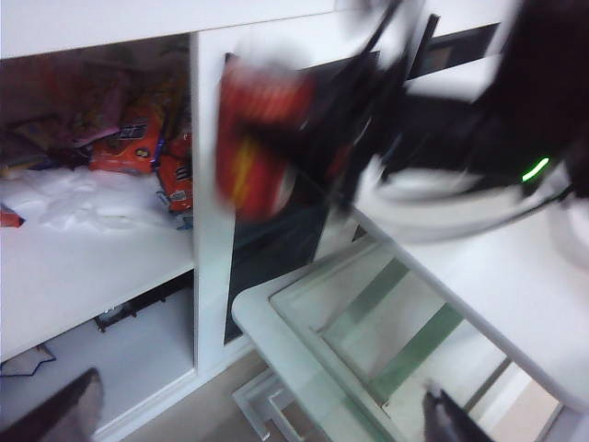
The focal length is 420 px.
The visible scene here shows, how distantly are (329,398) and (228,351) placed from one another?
42.7 cm

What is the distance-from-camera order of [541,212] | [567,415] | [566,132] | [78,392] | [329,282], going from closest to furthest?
[78,392] < [566,132] < [567,415] < [541,212] < [329,282]

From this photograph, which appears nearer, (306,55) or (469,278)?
(469,278)

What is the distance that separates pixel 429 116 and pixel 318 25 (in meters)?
0.334

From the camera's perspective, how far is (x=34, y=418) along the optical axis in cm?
7.7

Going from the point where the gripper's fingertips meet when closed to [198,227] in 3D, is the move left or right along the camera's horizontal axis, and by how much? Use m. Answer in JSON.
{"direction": "left", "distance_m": 0.150}

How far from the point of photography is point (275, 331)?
0.759 meters

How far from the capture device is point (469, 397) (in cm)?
72.3

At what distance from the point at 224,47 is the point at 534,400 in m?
0.743

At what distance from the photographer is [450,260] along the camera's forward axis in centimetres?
41.6

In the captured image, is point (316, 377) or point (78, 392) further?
point (316, 377)

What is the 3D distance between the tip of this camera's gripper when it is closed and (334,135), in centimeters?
18.5

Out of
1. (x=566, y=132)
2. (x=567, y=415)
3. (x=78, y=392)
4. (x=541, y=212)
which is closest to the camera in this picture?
(x=78, y=392)

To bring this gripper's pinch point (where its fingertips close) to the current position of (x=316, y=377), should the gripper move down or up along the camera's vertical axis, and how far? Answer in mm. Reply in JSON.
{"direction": "down", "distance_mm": 224}

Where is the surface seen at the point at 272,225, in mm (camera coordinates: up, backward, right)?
(-6, -788, -56)

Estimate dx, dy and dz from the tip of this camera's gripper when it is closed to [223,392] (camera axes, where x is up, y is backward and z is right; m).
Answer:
(-0.394, -0.966, -0.191)

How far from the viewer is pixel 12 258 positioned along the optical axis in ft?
2.156

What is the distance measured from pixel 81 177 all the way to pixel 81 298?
0.818 ft

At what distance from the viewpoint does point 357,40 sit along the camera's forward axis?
0.599 m

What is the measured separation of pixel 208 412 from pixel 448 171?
0.961m

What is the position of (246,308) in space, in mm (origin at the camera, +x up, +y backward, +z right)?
(-162, -788, -106)

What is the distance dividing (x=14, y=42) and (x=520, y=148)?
1.232ft

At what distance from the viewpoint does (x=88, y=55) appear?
85.5 centimetres

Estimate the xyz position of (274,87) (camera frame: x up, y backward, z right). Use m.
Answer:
(0.087, -0.270, -0.018)

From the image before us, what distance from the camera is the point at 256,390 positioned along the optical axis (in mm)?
1064

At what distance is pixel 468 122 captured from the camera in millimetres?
254
